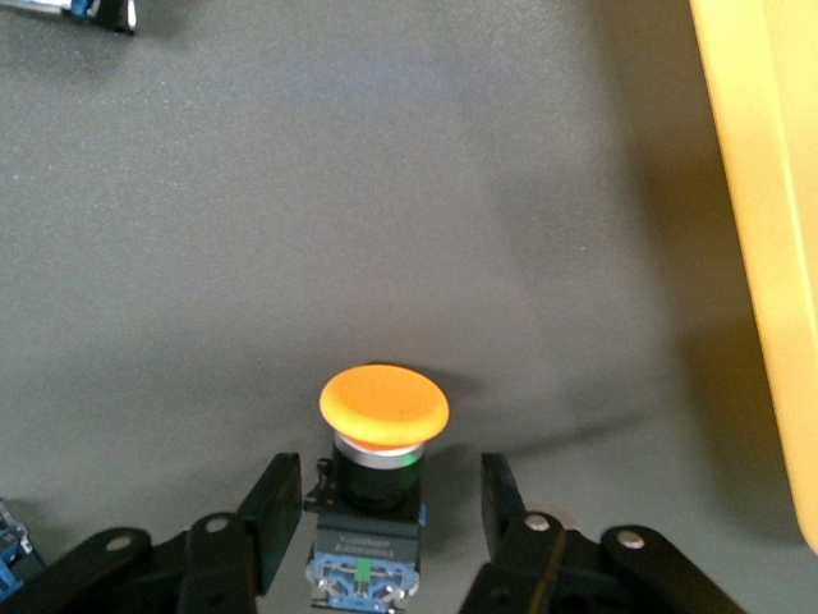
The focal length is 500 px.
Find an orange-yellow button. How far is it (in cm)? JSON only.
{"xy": [381, 406], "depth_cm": 14.9}
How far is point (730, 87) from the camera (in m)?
0.114
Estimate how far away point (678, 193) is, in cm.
15.0
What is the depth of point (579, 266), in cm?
15.9
